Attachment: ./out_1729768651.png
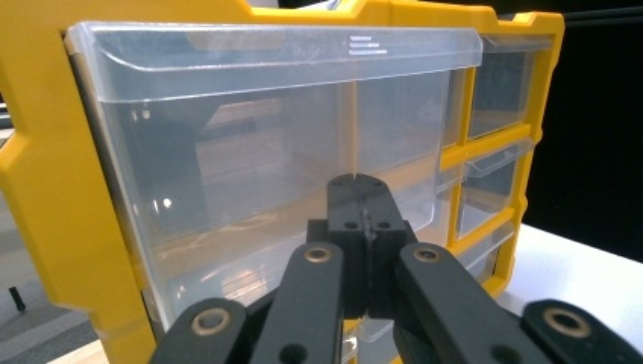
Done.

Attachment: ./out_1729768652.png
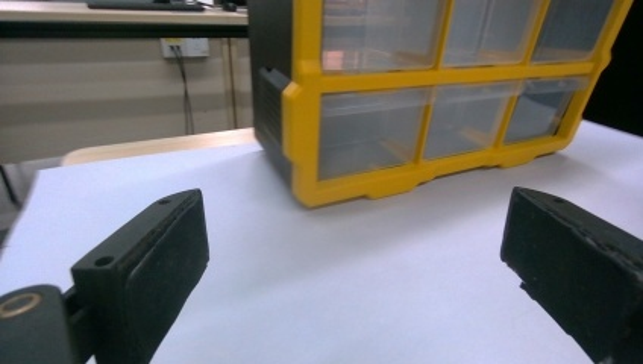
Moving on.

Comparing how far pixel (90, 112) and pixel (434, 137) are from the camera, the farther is pixel (90, 112).
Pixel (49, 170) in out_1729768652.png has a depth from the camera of 13.4 inches.
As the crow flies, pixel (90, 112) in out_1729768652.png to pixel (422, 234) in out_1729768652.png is 54.6 inches.
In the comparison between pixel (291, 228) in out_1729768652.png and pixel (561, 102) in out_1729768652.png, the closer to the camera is pixel (291, 228) in out_1729768652.png.
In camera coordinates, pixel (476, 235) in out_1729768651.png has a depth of 12.7 inches.
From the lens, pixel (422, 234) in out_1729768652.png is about 11.1 inches away.
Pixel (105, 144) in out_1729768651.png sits 3.7 inches from the camera.
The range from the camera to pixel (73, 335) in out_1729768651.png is 50.6 inches.
